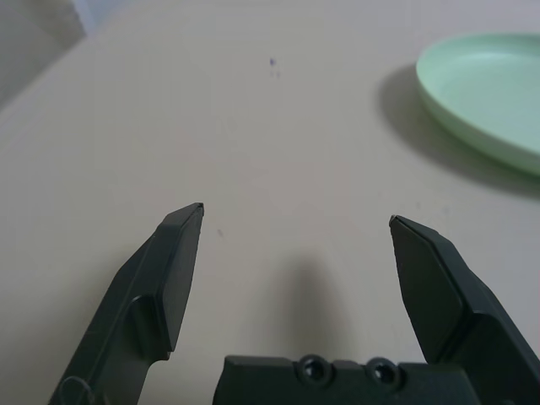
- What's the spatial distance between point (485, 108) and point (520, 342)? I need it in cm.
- Approx. 21.0 cm
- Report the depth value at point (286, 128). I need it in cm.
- Approx. 25.0 cm
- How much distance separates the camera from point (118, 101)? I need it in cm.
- Approx. 30.7 cm
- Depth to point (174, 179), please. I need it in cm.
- Approx. 22.5 cm
